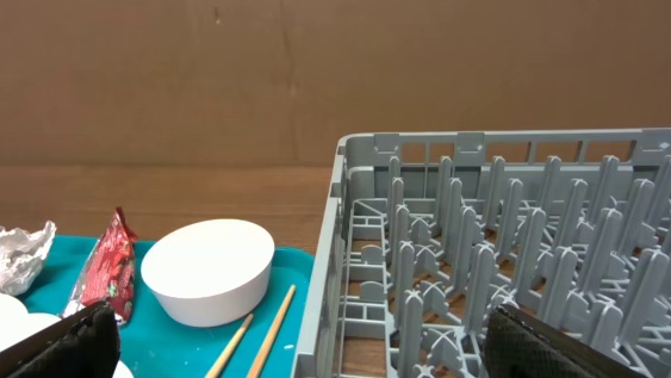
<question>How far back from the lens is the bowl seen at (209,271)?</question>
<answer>14.6 inches</answer>
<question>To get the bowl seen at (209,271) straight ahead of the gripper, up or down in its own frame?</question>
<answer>down</answer>
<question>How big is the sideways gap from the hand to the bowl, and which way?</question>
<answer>left 3.5 inches</answer>
